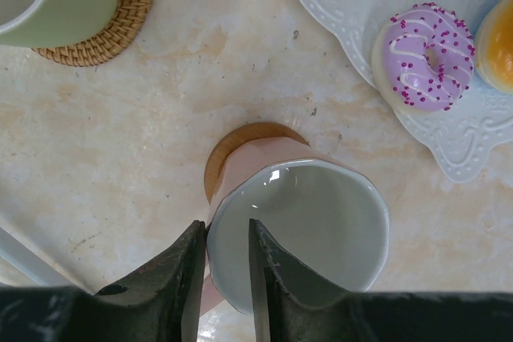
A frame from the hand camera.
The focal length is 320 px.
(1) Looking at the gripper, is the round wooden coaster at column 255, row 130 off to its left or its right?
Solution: right
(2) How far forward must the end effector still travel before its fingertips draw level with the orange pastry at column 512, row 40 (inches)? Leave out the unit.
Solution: 4.7
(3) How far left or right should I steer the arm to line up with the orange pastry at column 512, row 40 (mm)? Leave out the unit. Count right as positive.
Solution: +182
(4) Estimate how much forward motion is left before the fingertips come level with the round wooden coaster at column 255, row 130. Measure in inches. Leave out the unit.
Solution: 4.1
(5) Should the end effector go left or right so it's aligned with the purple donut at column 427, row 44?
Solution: right
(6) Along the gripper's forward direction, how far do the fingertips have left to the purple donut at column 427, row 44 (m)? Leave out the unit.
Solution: 0.109
